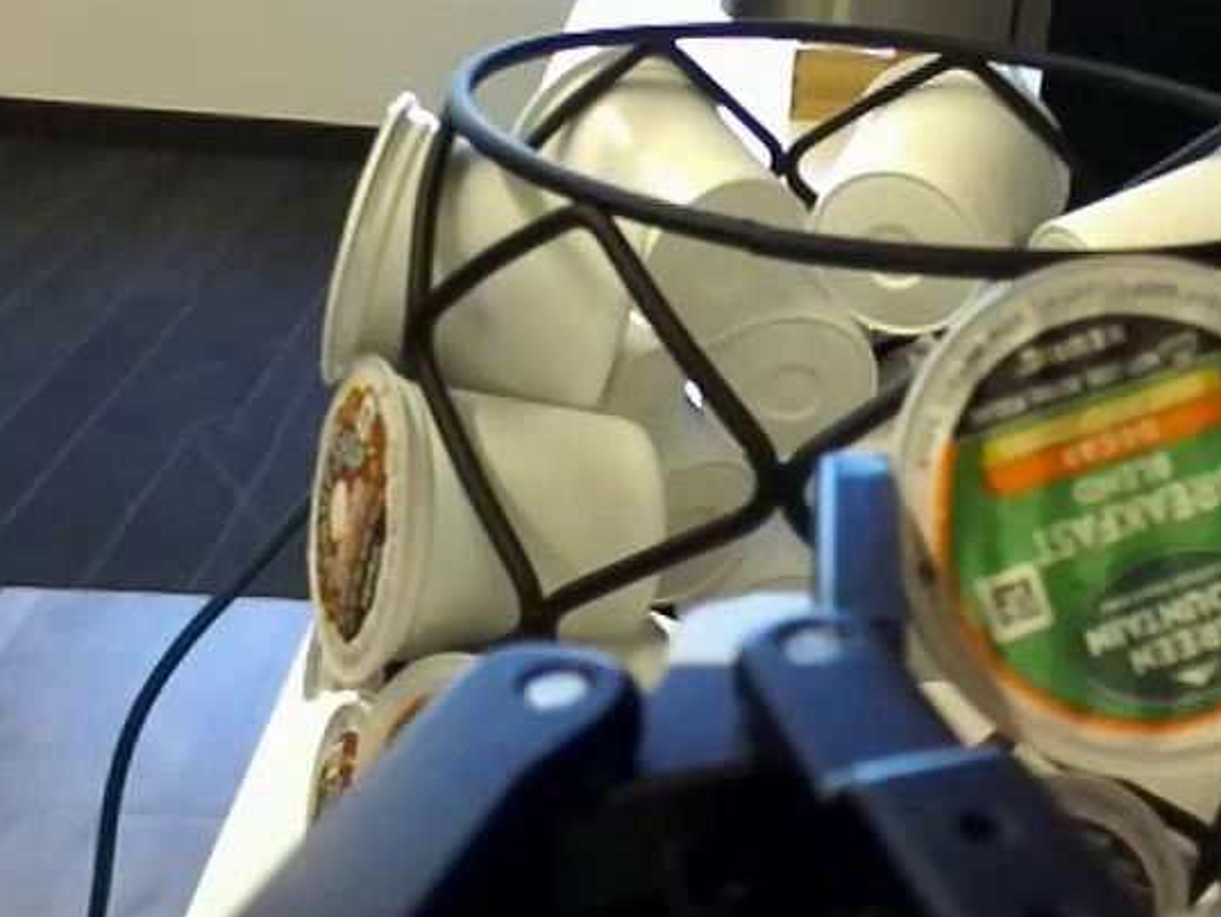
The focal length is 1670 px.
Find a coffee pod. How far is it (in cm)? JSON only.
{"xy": [1156, 470], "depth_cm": 16.0}
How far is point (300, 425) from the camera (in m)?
2.769
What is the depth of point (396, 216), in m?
0.256
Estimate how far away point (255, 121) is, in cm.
403.8
